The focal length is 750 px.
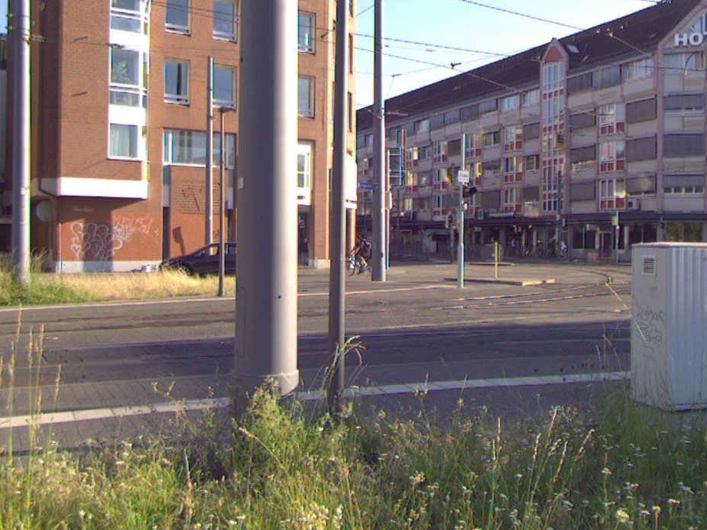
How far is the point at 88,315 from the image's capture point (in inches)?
506

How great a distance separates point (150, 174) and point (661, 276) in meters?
32.5

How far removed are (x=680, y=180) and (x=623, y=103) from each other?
312 inches

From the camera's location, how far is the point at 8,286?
16600 millimetres

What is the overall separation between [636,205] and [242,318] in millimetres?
59427

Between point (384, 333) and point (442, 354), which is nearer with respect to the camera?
point (442, 354)

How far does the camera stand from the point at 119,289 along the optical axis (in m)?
18.5

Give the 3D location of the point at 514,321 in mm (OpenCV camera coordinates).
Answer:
(2669, 887, 12605)

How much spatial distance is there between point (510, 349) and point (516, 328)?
205 cm

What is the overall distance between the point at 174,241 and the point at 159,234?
80 cm

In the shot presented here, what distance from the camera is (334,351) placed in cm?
907

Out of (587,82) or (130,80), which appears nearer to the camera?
(130,80)

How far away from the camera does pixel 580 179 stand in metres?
65.9

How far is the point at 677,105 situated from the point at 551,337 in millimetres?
53605

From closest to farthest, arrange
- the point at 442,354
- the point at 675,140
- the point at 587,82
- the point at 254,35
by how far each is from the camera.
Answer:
the point at 254,35 → the point at 442,354 → the point at 675,140 → the point at 587,82

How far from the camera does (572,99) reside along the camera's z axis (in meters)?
66.2

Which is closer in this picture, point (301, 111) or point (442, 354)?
point (442, 354)

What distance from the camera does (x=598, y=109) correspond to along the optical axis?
63.6 m

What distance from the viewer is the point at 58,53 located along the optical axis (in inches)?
1256

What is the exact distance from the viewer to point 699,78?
5707 centimetres

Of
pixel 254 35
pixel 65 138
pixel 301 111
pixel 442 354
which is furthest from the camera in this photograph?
pixel 301 111

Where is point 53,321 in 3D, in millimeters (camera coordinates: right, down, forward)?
(-4872, 869, 12194)

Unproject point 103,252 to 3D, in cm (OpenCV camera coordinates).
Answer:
(-1140, -57, 3420)
